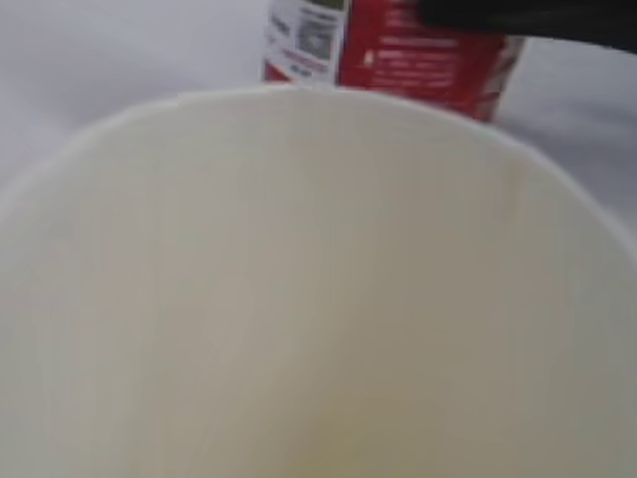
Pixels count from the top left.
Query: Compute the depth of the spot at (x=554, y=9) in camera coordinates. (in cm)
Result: Close to 21 cm.
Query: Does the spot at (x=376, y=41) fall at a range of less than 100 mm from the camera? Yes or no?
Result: no
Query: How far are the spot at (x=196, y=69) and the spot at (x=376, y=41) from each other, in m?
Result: They're about 0.13 m apart.
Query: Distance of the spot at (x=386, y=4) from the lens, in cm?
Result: Close to 22 cm.
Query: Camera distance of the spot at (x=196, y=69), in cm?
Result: I'd say 33 cm.
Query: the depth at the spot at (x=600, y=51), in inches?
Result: Approximately 16 in.
